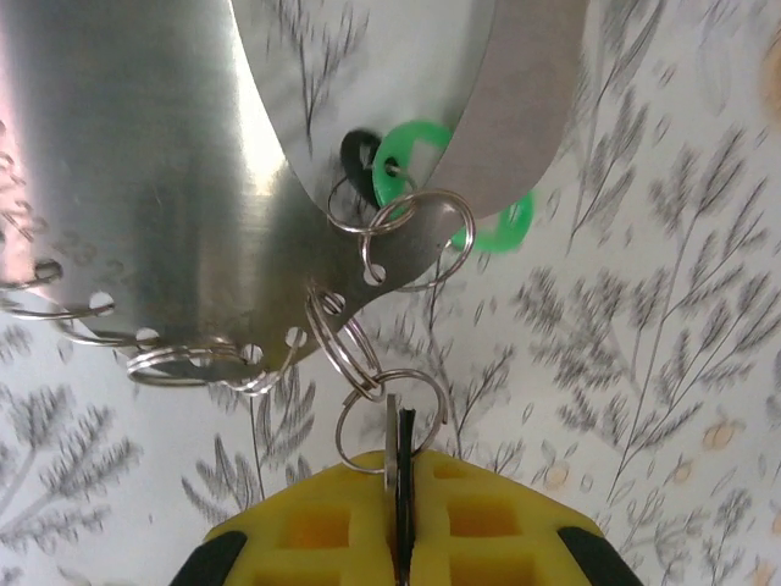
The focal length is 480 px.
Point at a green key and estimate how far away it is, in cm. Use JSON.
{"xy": [404, 160], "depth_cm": 10.9}
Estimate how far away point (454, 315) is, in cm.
12.5
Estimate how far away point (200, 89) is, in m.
0.088
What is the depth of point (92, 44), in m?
0.083
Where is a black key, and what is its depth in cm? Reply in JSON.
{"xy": [356, 151], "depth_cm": 10.6}
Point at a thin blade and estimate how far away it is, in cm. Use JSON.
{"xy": [394, 453], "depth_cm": 8.2}
